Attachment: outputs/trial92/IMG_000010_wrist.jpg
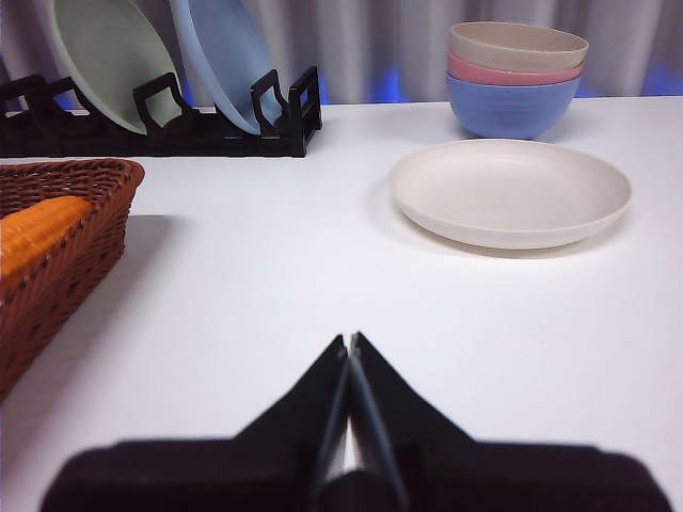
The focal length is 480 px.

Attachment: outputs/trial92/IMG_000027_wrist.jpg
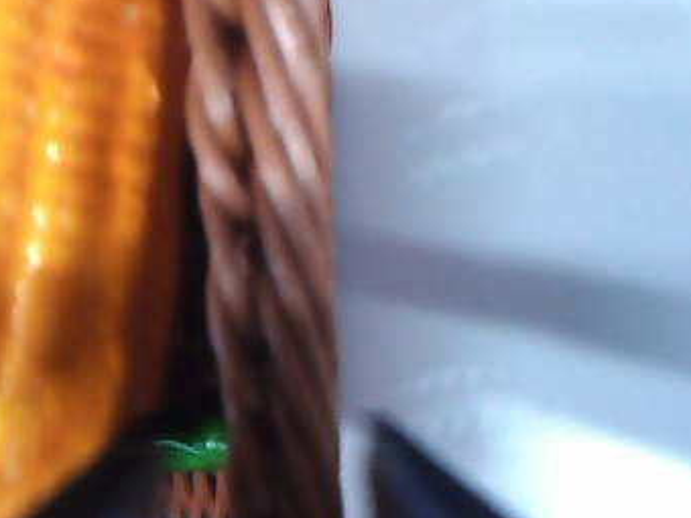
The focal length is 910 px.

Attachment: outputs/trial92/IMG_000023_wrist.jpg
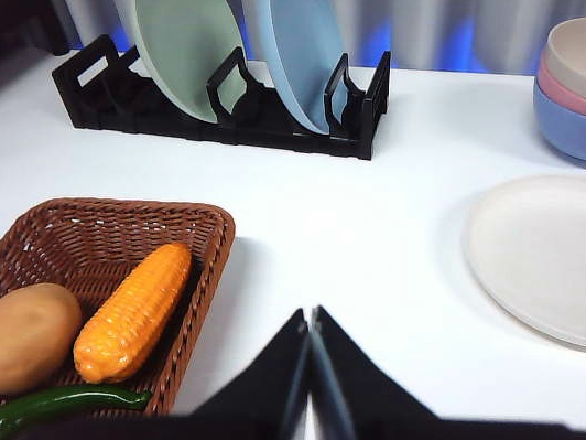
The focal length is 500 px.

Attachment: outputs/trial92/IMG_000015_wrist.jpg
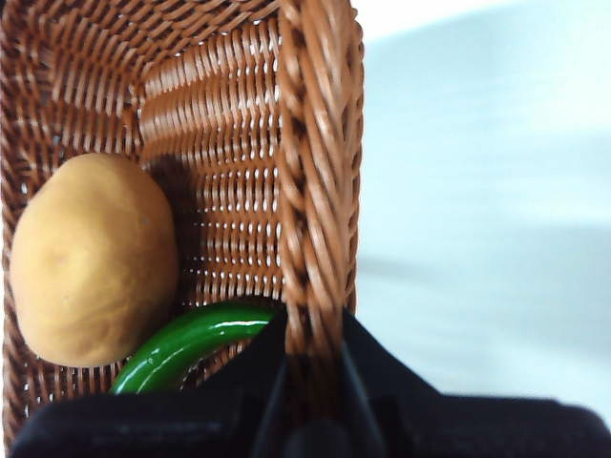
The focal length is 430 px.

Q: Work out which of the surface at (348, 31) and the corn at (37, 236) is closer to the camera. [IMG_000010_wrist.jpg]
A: The corn at (37, 236), by the look of it.
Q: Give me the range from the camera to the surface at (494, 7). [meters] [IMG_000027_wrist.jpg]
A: About 0.153 meters from the camera.
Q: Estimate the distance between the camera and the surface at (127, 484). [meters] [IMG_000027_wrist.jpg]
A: Estimated at 0.093 meters.
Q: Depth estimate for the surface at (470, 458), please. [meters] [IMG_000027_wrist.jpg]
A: Estimated at 0.171 meters.
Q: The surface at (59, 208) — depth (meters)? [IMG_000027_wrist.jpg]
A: It's about 0.125 meters away.
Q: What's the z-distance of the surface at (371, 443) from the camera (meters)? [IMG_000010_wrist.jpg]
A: Looks like 0.092 meters.
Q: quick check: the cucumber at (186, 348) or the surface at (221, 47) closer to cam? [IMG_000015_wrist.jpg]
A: The cucumber at (186, 348) is closer.
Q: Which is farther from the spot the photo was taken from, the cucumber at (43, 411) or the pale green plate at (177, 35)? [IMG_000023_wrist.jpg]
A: The pale green plate lies farther out.
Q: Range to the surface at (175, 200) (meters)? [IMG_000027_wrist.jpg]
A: 0.139 meters from the camera.
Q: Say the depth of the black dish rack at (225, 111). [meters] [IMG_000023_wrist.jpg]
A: I'd say 0.617 meters.
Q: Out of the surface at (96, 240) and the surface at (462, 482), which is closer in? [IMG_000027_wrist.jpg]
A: The surface at (462, 482) is closer to the camera.
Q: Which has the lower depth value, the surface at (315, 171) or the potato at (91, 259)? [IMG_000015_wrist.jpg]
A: The surface at (315, 171) is nearer.
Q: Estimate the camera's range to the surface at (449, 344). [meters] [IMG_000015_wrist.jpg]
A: Depth: 0.267 meters.
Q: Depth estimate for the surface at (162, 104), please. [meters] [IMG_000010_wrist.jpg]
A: About 0.652 meters from the camera.
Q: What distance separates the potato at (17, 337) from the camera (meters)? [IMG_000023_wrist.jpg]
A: Looks like 0.341 meters.
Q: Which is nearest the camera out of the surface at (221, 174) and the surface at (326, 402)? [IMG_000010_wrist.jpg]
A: Looks like the surface at (326, 402).
